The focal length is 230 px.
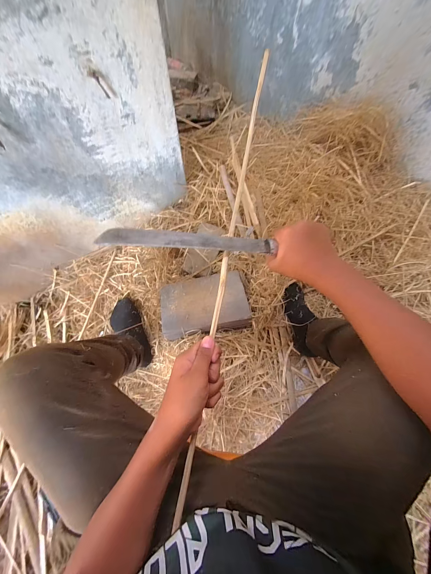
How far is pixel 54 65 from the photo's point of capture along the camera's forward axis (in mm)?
454

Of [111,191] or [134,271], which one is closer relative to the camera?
[111,191]

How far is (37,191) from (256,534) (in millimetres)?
834

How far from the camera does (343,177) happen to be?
784mm

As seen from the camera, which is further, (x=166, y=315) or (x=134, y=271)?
(x=134, y=271)

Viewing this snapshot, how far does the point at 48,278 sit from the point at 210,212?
649 millimetres

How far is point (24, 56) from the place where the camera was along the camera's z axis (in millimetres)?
424

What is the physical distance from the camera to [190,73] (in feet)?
4.621

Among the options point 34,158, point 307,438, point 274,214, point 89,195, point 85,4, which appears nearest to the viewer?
point 307,438

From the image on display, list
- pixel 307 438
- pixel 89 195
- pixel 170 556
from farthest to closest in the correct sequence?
pixel 89 195
pixel 307 438
pixel 170 556

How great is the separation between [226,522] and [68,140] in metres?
0.794

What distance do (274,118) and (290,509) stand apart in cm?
145.4

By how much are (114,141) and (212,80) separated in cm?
120.3

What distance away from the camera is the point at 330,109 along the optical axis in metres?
0.811

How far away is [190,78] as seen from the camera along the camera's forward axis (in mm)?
1417

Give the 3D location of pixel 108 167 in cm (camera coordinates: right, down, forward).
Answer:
(-31.5, -35.2, 66.8)

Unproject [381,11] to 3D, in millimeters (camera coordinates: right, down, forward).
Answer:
(489, -810, 666)

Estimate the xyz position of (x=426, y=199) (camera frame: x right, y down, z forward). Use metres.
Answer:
(0.709, -0.296, 0.762)

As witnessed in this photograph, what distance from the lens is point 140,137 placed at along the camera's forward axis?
0.652 meters

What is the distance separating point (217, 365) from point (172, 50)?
6.819 feet

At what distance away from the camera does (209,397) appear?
0.310m

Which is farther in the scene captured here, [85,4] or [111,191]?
[111,191]

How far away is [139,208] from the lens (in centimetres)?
84.7
